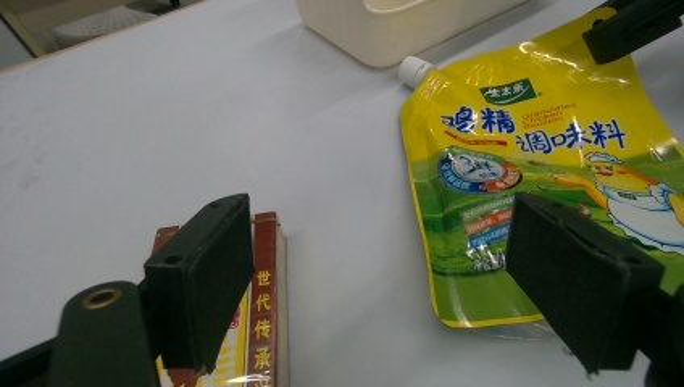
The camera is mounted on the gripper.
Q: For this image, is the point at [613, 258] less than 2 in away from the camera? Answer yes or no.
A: no
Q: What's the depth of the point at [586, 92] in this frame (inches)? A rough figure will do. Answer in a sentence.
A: The distance between the lens and the point at [586, 92] is 9 in.
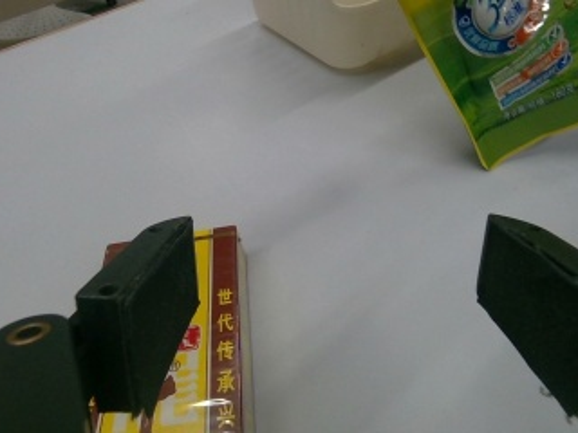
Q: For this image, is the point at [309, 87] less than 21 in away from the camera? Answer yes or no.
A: yes
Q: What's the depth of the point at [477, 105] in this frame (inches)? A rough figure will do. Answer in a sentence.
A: The distance between the lens and the point at [477, 105] is 8 in.
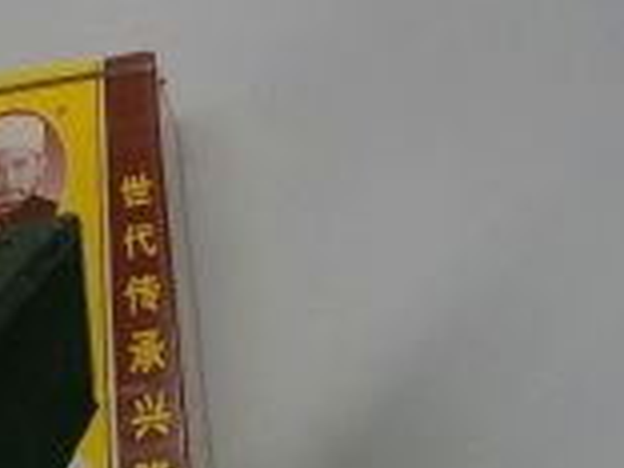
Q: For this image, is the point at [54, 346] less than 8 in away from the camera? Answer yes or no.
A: yes
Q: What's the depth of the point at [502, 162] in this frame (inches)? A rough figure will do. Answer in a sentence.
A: The distance between the lens and the point at [502, 162] is 7 in.
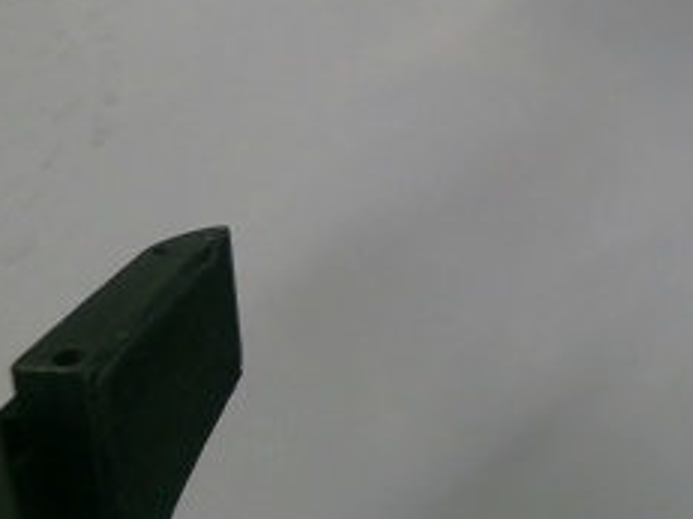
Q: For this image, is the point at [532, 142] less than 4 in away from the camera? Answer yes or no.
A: no
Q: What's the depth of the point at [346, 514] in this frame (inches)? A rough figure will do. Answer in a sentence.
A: The distance between the lens and the point at [346, 514] is 6 in.
